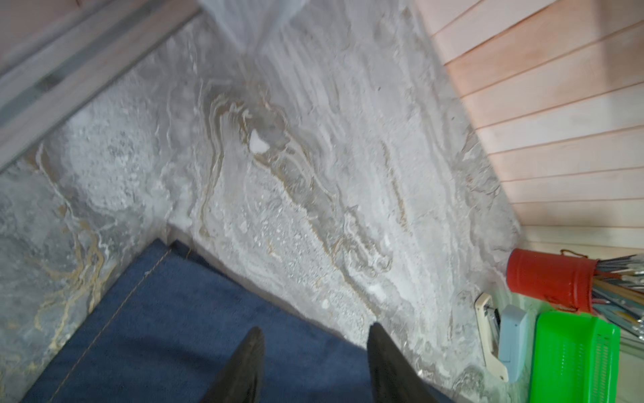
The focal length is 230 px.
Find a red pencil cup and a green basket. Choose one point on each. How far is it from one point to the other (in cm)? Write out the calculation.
Red pencil cup: pixel (551, 277), depth ~ 41.4 cm
Green basket: pixel (575, 363), depth ~ 47.3 cm
Difference across the image ~ 21.7 cm
Depth difference = 47.3 - 41.4 = 5.9 cm
Straight-line distance = sqrt(difference across the image**2 + depth difference**2) = sqrt(21.7**2 + 5.9**2) = 22.5 cm
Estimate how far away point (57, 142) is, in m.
0.155
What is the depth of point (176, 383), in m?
0.188
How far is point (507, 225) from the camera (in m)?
0.471
